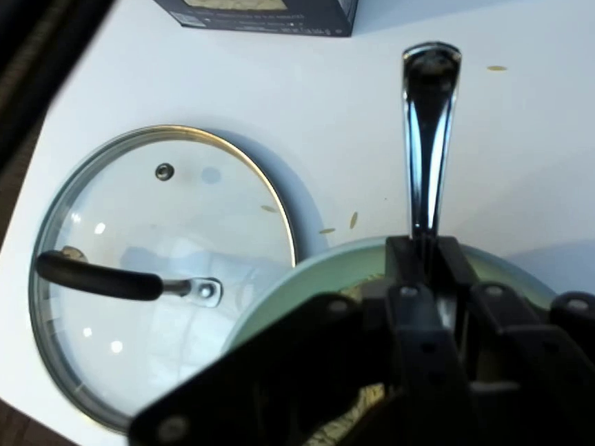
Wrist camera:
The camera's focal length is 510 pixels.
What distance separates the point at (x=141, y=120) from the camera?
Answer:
12.2 in.
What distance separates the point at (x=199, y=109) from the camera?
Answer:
11.7 in.
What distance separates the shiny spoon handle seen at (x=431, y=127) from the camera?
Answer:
6.0 in.
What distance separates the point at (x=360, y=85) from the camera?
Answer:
10.5 in.
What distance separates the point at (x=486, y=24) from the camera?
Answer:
9.8 in.
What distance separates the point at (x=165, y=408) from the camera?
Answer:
3.6 in.
